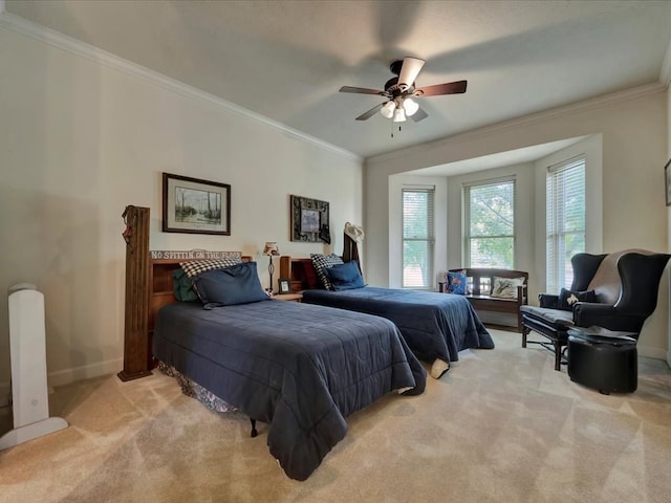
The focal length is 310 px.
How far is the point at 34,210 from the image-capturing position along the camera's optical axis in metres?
2.46

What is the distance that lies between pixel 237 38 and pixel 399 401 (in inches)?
122

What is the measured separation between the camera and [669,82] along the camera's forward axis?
119 inches

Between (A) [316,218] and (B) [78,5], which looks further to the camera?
(A) [316,218]

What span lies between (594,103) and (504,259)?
2325 mm

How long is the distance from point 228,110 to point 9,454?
344 centimetres

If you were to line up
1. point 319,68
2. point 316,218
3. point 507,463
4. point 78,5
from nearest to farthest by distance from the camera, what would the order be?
point 507,463 < point 78,5 < point 319,68 < point 316,218

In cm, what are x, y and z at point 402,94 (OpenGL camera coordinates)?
(61, 144, -287)

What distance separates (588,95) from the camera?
3.50m

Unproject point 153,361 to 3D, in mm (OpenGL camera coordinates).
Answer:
(-1647, -992, -2838)

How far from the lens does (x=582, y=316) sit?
2809 mm

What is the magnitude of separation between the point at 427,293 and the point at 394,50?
8.30 ft

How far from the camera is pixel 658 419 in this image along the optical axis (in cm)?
203

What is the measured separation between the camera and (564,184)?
4.25 m

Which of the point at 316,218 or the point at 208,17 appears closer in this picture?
the point at 208,17

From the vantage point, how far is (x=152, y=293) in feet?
9.48

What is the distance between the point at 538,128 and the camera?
3982 millimetres

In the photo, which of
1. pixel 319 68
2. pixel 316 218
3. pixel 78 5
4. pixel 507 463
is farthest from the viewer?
pixel 316 218

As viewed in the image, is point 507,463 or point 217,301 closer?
point 507,463

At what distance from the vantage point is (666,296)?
317 cm

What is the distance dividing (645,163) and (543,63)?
163 cm

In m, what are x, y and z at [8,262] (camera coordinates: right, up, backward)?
(-2.45, -0.08, -2.35)

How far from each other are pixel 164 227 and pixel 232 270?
86 cm
